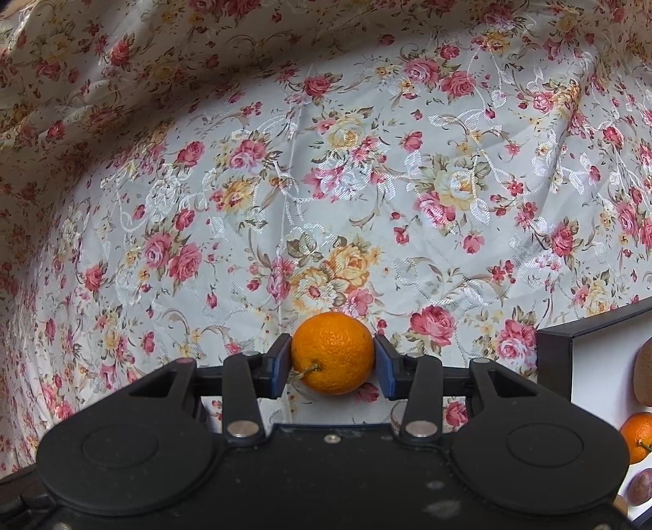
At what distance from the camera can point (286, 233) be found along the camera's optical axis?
18.3 cm

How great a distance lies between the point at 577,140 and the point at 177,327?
0.335 m

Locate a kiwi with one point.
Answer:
[645, 375]

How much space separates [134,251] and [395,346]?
0.205 metres

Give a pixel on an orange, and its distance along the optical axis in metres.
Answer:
(332, 352), 0.122 metres

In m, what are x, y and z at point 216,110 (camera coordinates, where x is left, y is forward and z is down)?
(0.097, 0.212, -0.129)

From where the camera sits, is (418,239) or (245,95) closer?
(418,239)

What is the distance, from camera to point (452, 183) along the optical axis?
17.7cm

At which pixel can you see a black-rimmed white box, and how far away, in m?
(554, 359), 0.129 m

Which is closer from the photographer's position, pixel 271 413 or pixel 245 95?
pixel 271 413

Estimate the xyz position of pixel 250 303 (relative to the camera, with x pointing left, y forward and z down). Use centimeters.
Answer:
(5.2, 18.3, 2.2)

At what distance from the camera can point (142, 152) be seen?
21.8 centimetres

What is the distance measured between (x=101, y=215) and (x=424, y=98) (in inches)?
11.26

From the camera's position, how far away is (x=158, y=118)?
0.224 metres

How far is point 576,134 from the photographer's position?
0.169 m

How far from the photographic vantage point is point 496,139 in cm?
17.7

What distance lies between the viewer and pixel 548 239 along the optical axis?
0.531ft

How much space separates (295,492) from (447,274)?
0.152m

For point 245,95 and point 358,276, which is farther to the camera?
point 245,95

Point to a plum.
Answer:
[639, 491]

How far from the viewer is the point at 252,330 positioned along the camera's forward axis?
18.0 cm
